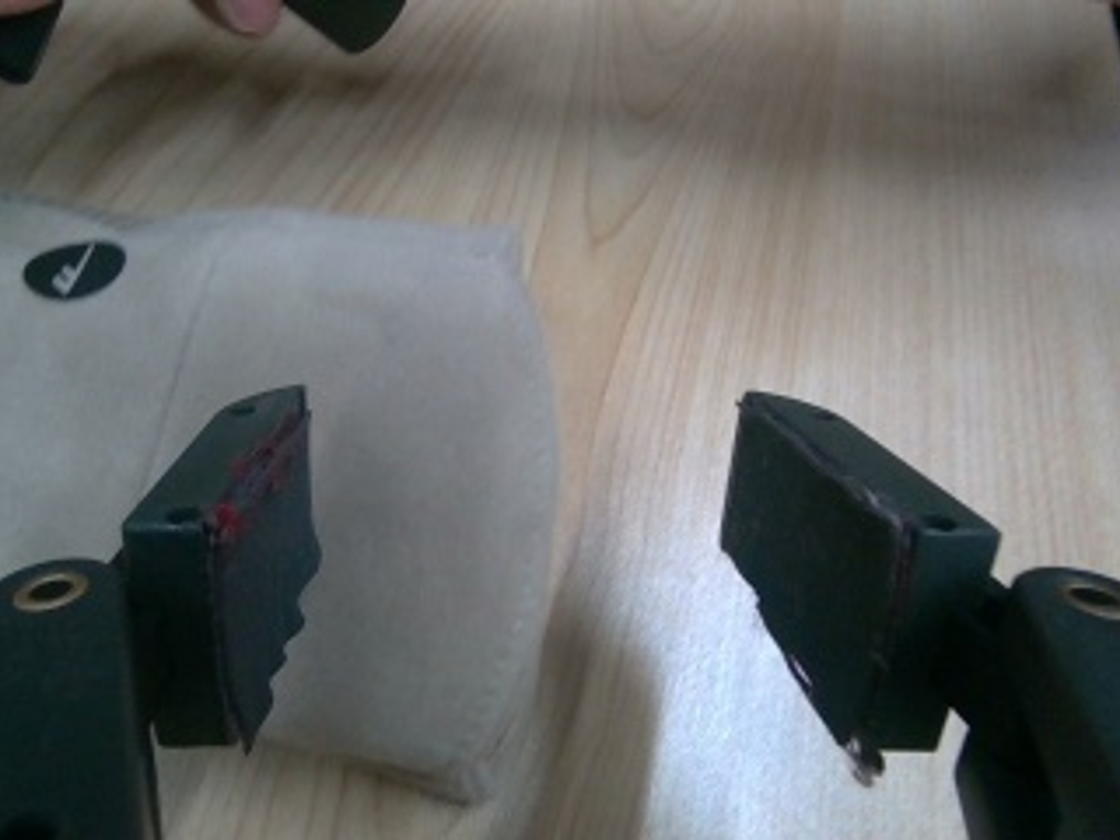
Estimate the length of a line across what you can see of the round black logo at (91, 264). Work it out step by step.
True span ~ 1.6 cm
Endpoints: (31, 285), (124, 254)
Apparent span = sqrt((124 - 31)**2 + (285 - 254)**2) = 98 px
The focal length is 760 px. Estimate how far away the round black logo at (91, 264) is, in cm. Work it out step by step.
Distance = focal length * true span / apparent span = 760 * 1.6 / 98 = 12.4 cm
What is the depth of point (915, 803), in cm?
11.1
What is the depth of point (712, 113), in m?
0.193
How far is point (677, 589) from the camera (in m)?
0.127
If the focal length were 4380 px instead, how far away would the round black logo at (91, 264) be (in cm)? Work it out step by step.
Distance = focal length * true span / apparent span = 4380 * 1.6 / 98 = 71.5 cm
